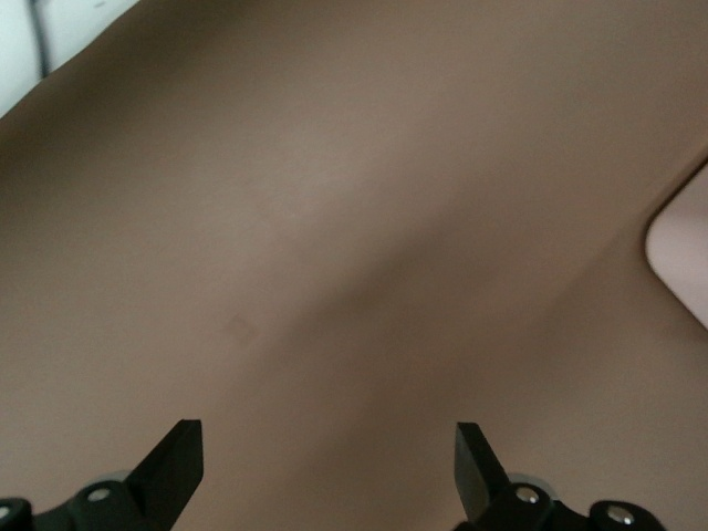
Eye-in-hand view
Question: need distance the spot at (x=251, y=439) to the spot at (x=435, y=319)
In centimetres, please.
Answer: ~20.5 centimetres

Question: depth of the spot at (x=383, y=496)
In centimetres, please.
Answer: ~41.2 centimetres

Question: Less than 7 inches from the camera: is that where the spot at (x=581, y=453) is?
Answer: nope

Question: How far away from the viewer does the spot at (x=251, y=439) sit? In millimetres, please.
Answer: ~399 millimetres

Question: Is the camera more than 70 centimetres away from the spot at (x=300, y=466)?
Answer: nope

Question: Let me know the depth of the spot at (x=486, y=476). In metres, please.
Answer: ~0.117 metres

